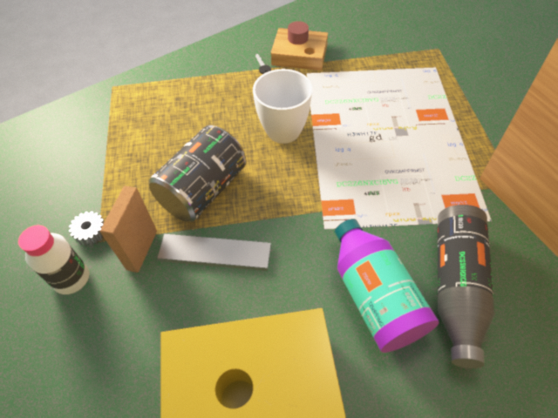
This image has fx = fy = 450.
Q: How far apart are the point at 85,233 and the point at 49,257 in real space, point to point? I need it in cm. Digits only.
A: 8.4
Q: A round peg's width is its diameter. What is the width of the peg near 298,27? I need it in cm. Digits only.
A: 3.4
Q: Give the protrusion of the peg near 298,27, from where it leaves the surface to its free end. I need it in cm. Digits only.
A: 2.0
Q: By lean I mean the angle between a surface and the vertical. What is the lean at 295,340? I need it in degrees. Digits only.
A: 90
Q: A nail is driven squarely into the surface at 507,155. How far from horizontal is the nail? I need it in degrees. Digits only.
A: 0
